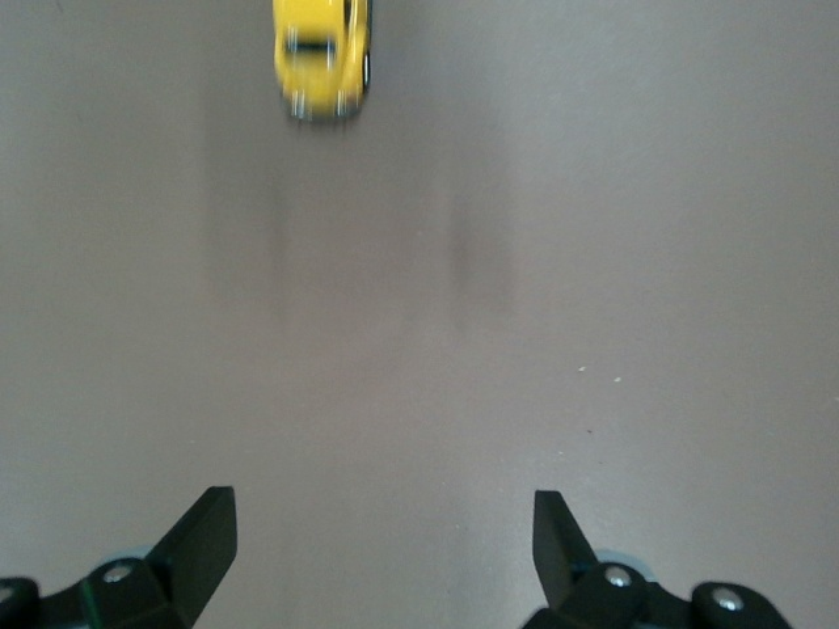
Question: Estimate the left/right move needed to align the gripper with the yellow beetle car. [meters] Roughly is fine. Use signs: + is right.
Answer: -0.03

Question: depth of the yellow beetle car
[meters] Roughly is fine.
Answer: 0.23

Question: The yellow beetle car relative to the end effector axis, up/down, as seen from the wrist camera? [meters] Roughly is fine. Positive means down.
Answer: -0.17

